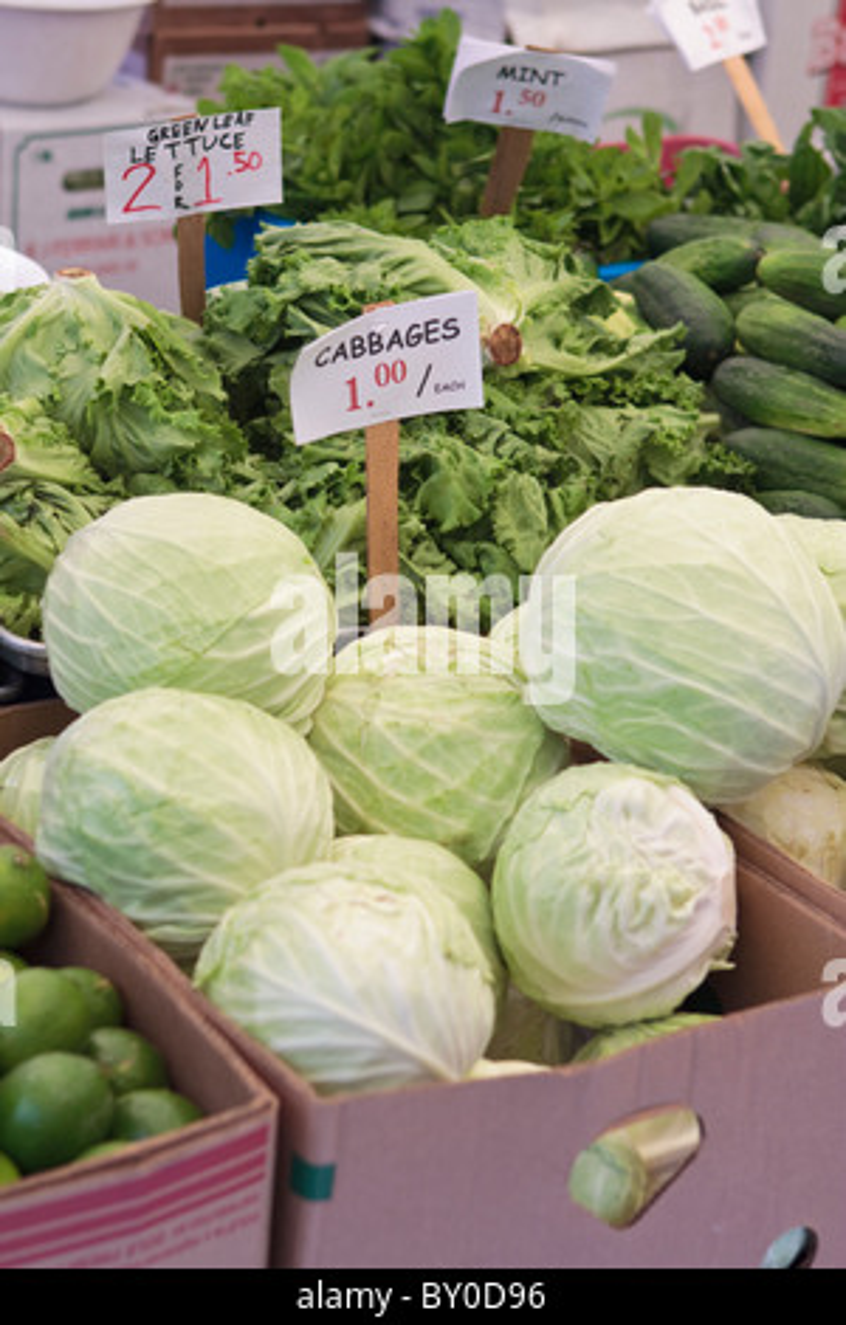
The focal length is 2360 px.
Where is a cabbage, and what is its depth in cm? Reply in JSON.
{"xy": [353, 979], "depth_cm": 119.0}
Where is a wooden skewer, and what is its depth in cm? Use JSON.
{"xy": [754, 102], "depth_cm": 222.9}
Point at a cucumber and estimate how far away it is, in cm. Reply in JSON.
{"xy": [686, 311], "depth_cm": 188.7}
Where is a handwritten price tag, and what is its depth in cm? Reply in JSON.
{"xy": [390, 367], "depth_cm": 148.5}
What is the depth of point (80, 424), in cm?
157.9
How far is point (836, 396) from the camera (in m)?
1.80
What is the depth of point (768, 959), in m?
1.37
